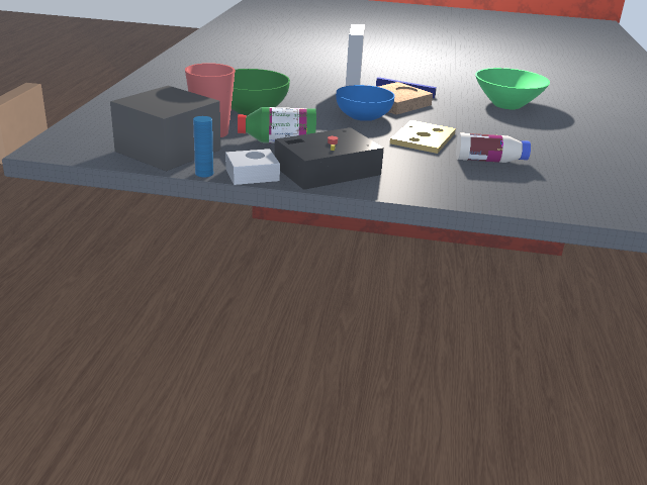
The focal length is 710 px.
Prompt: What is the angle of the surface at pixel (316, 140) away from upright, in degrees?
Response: 90

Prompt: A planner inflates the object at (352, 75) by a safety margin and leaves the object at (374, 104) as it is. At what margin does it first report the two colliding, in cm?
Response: 3.4

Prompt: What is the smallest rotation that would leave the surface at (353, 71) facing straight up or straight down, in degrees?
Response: 90

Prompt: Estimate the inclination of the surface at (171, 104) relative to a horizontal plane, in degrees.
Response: 0

